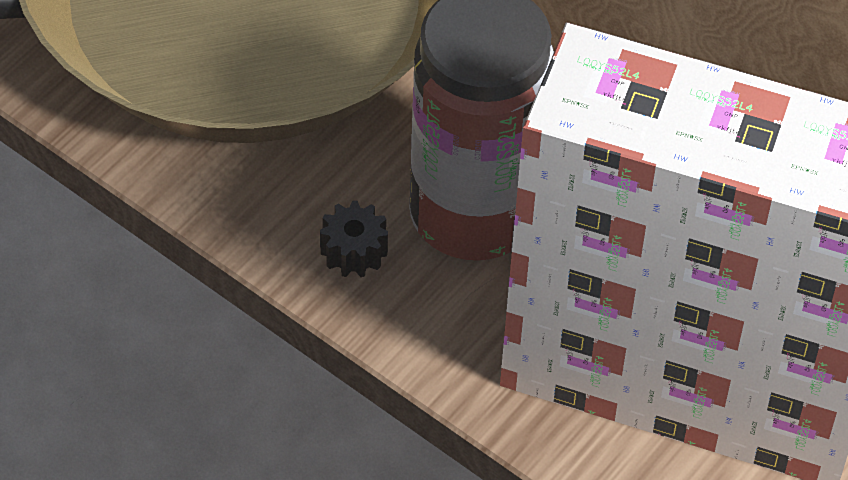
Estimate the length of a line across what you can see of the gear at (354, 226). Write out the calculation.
Real span ≈ 3.5 cm
Endpoints: (354, 200), (354, 270)
Span in the image = 270 − 200 = 70 px
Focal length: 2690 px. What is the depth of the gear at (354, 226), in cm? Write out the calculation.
Distance from the camera = focal length × real span ÷ span in the image = 2690 × 3.5 ÷ 70 = 134.5 cm
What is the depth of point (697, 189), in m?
1.125
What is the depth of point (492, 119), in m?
1.244
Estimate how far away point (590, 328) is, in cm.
123.8
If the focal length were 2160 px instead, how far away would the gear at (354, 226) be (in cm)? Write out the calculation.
Distance from the camera = focal length × real span ÷ span in the image = 2160 × 3.5 ÷ 70 = 108.0 cm
